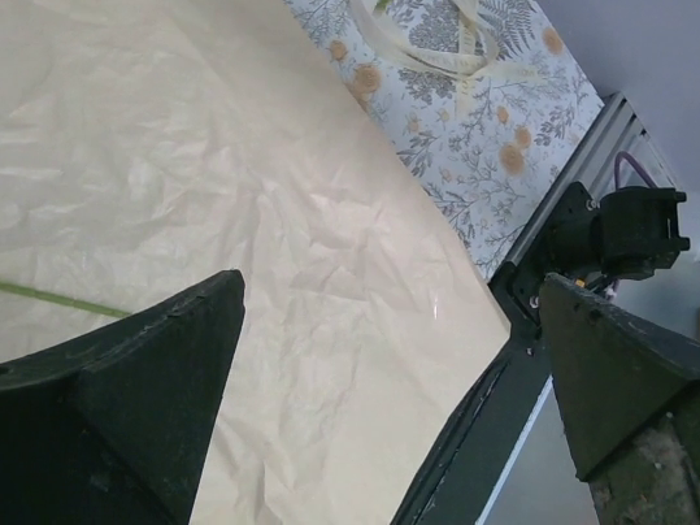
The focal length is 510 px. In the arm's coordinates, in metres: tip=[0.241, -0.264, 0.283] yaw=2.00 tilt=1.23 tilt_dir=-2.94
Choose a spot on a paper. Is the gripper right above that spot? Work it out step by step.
Paper: at (172, 138)
Going straight down, the gripper lands at: (189, 334)
Offset right in the image ≈ -0.031 m
Offset up in the image ≈ 0.145 m
Image right, in the arm's axes = (cos(yaw), sin(yaw)) = (cos(2.00), sin(2.00)) = (-0.416, 0.909)
Image up, in the arm's axes = (-sin(yaw), cos(yaw)) = (-0.909, -0.416)
Move = offset right × image right + offset up × image up = -0.031 × (-0.416, 0.909) + 0.145 × (-0.909, -0.416) = (-0.119, -0.088) m
Goal = tip + move = (0.241, -0.264) + (-0.119, -0.088) = (0.122, -0.352) m
Distance to move = √((-0.119)² + (-0.088)²) = 0.148 m
Lined up (within 0.02 m)? 0.148 ≥ 0.02, so no
